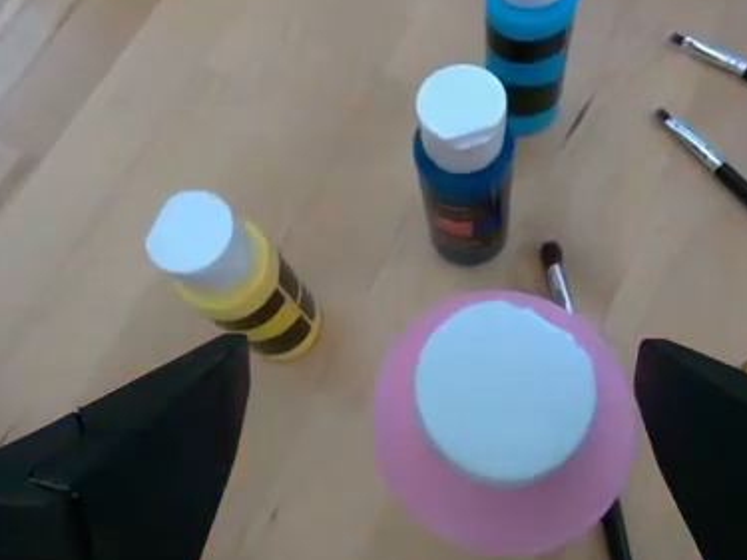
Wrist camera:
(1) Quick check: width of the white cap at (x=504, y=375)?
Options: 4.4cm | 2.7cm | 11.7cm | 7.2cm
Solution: 2.7cm
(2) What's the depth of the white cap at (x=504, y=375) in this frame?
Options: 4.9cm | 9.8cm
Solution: 9.8cm
